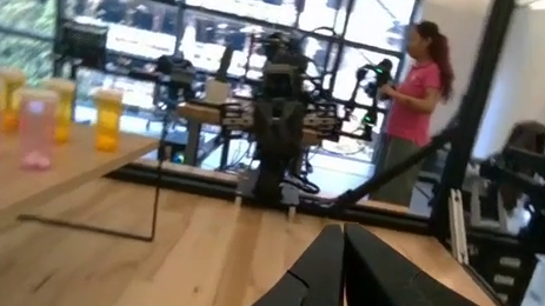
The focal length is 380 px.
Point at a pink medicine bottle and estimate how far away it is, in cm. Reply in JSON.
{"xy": [37, 100], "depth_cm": 29.0}
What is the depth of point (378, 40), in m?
3.949
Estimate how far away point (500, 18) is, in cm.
70.0
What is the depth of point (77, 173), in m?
0.311
